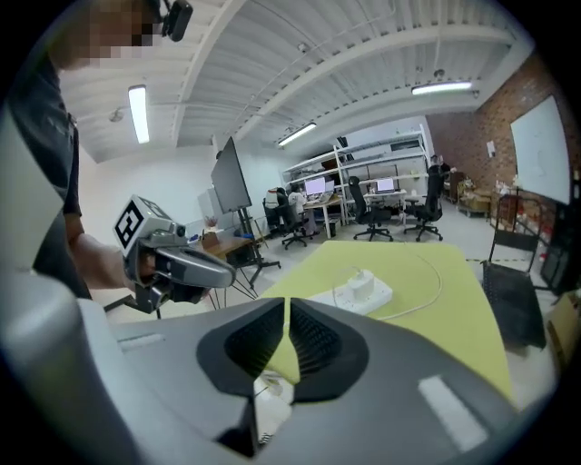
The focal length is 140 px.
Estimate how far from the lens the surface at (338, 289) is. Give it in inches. Roughly 12.5 inches from the viewpoint.
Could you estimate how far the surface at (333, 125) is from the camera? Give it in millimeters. Somewhere near 3095 millimeters.
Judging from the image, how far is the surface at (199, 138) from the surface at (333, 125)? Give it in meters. Approximately 3.427 meters.
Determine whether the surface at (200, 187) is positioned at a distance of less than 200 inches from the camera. Yes.
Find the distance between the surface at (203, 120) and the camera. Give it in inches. About 77.4 inches from the camera.
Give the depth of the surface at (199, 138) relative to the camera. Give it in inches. Roughly 97.6 inches from the viewpoint.
